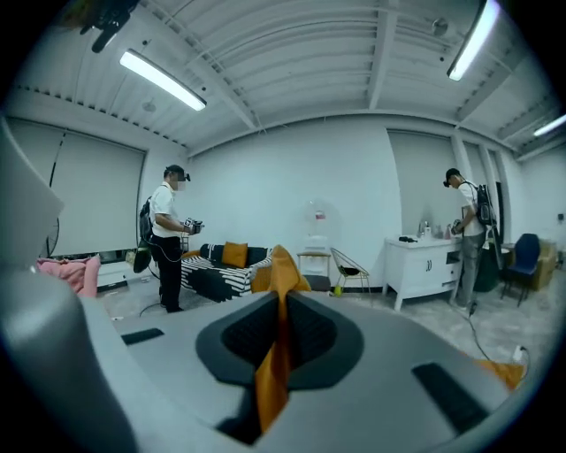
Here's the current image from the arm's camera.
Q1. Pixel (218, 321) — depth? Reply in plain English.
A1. The depth is 0.06 meters.

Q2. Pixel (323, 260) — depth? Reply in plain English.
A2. The depth is 1.48 meters.

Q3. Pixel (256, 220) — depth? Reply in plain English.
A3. The depth is 2.09 meters.

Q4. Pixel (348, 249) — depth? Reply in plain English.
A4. The depth is 1.63 meters.

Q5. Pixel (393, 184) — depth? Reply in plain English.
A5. The depth is 1.45 meters.

